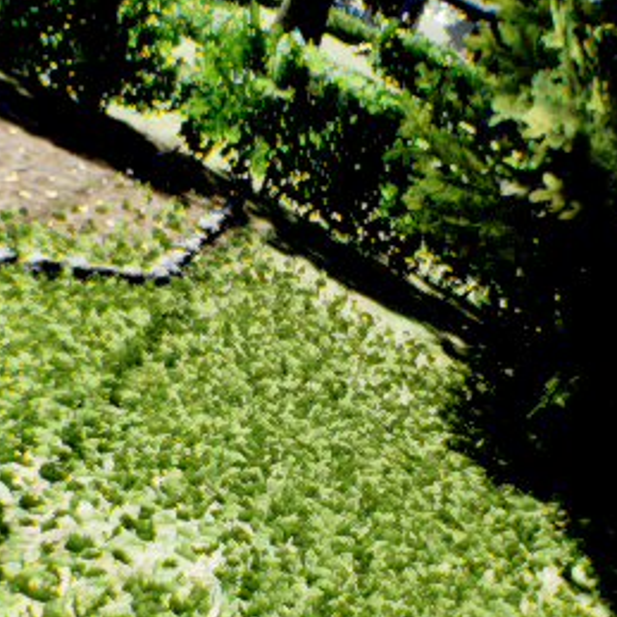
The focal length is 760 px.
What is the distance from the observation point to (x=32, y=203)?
22.1 ft

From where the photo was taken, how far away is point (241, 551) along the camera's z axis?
3804 mm

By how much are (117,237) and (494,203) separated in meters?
3.25

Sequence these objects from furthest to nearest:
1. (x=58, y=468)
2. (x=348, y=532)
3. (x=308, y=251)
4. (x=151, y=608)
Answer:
(x=308, y=251), (x=348, y=532), (x=58, y=468), (x=151, y=608)

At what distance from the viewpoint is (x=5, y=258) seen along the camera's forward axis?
17.8 ft

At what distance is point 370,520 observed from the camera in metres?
4.51

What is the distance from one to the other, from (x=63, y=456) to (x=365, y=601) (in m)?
1.76

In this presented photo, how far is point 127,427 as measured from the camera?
432 centimetres

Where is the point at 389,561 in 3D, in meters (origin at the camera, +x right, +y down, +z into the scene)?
(0.47, 1.48, 4.24)

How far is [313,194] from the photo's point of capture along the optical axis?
9.68 m

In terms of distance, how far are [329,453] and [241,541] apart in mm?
1324

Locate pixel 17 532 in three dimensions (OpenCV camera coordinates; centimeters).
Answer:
(-132, 103, 333)

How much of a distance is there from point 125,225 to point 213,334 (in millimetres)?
1732

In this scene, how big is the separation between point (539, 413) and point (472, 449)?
1804 mm

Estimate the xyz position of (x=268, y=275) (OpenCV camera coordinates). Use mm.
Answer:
(-412, -270, 7787)

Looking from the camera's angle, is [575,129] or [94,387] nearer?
[94,387]

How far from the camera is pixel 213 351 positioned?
5.62m

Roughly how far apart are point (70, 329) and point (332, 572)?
2.39m

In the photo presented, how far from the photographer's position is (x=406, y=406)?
20.6ft

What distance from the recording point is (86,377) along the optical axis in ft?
15.0

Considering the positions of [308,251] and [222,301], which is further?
[308,251]

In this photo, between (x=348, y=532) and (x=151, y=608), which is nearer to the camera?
(x=151, y=608)

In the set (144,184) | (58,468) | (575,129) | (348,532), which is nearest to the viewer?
(58,468)
